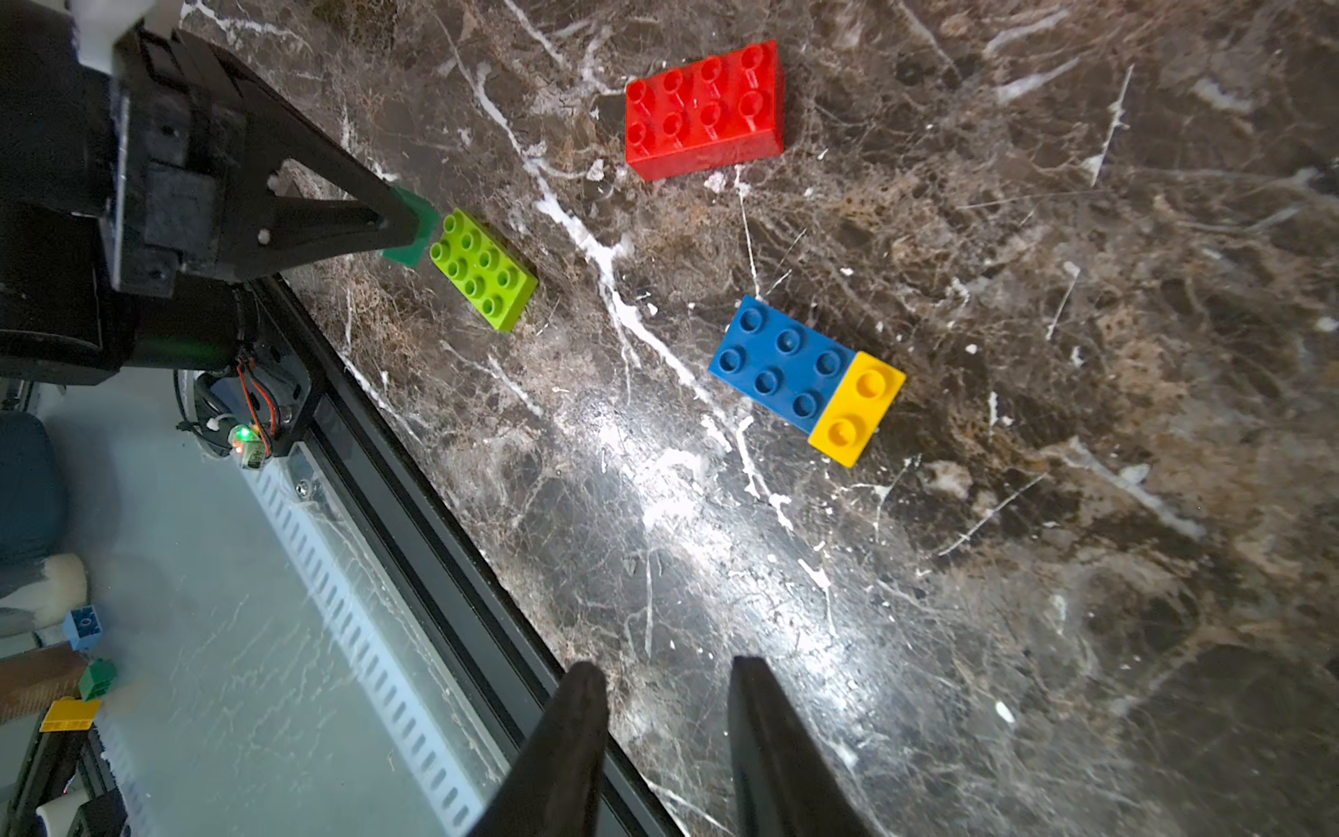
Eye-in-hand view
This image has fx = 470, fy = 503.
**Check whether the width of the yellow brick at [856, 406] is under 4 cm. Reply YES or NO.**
YES

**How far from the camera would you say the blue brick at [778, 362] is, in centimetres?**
17.7 cm

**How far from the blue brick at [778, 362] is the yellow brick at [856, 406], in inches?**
1.5 in

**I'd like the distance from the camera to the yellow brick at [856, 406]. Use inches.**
5.8 in

